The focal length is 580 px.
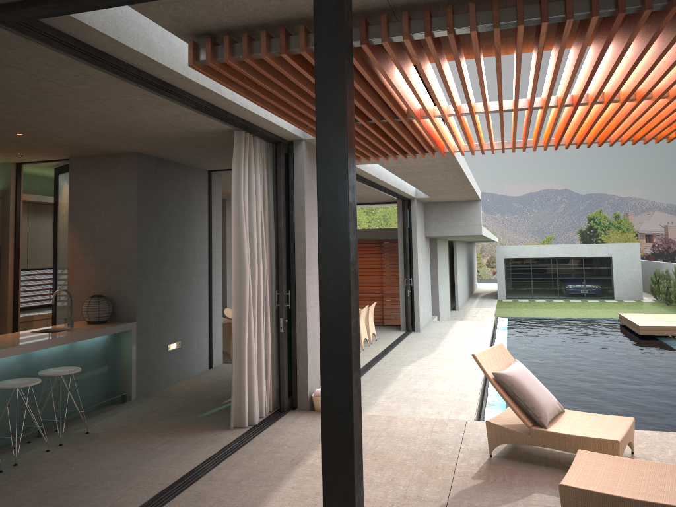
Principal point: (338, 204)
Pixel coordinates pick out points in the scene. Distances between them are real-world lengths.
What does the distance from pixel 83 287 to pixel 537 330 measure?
10.7 m

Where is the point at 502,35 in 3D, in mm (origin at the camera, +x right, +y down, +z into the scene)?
(981, -1004, 3473)

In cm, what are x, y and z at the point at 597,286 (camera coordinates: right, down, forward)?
(1291, 406, 2900)

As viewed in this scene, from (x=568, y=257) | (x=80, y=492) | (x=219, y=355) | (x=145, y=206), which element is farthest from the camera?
(x=568, y=257)

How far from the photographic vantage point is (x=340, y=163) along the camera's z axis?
7.16ft

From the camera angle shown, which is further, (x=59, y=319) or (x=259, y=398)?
(x=59, y=319)

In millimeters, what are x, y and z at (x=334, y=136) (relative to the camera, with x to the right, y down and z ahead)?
(-14, -257, 2196)

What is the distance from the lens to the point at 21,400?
5.50 m

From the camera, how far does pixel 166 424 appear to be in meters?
5.83

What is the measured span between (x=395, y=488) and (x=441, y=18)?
3.24 m

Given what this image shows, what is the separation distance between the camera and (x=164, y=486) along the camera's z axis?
429 centimetres

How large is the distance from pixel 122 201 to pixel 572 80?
541 centimetres

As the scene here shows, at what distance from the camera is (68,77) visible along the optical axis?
4.10 meters

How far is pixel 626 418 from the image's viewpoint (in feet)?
15.7

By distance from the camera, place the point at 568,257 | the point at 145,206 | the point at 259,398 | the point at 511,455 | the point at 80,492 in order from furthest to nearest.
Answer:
the point at 568,257, the point at 145,206, the point at 259,398, the point at 511,455, the point at 80,492

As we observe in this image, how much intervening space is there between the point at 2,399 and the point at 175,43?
3.69 metres

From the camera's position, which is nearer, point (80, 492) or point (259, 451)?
point (80, 492)

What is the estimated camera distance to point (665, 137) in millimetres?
5852

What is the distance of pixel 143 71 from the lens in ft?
13.1

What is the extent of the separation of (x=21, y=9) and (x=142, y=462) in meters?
3.63

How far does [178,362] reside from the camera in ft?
25.6

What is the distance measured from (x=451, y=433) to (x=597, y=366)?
5.51 metres

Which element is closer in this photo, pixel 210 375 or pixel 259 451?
pixel 259 451
